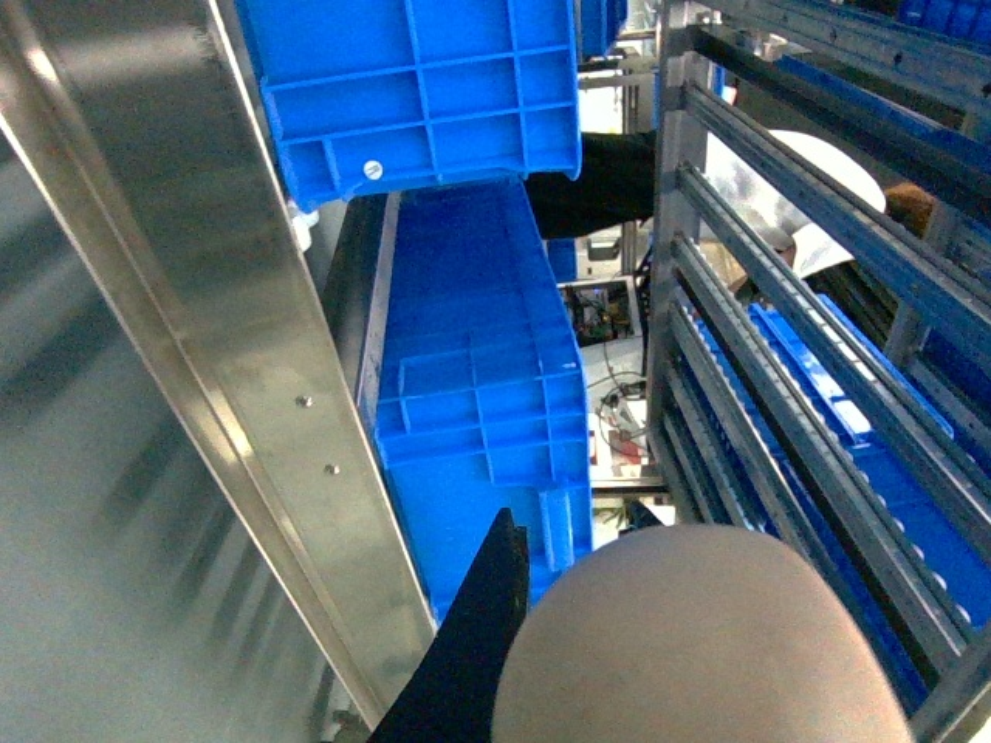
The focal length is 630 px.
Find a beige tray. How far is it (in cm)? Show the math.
Location: (697, 649)
Opposite edges: (519, 633), (861, 633)
Size in pixels = 861 - 519 = 342 px
Actual size ≈ 4.0 cm
Distance = focal length · actual size / size in pixels = 630 · 4.0 / 342 = 7.4 cm
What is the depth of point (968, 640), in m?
0.599
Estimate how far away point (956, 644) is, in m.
0.607
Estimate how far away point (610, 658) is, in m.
0.069
